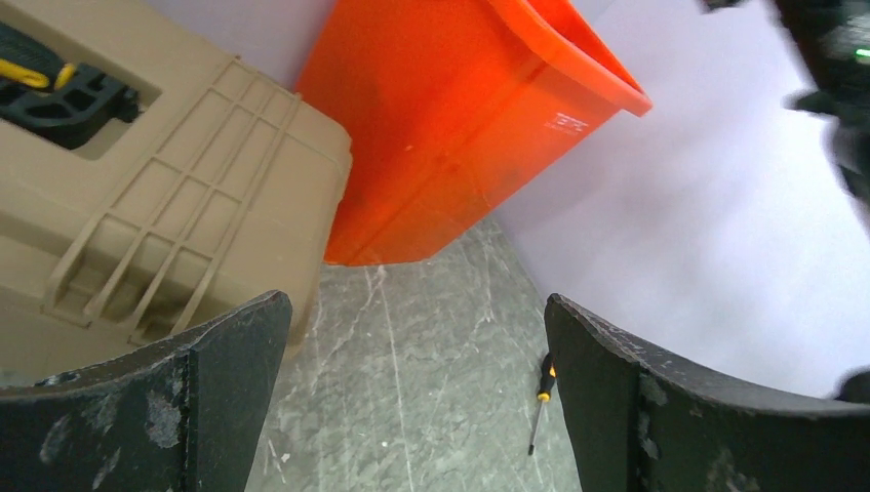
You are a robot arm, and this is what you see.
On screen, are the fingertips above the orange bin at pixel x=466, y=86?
No
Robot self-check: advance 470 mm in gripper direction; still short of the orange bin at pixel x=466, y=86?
No
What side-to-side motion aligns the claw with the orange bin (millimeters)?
32 mm to the right
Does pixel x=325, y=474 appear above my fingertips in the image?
No
